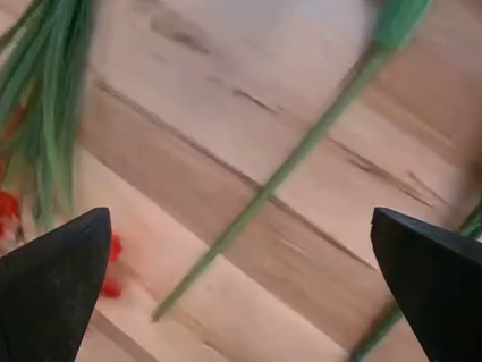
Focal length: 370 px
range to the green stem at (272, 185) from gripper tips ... 64 mm
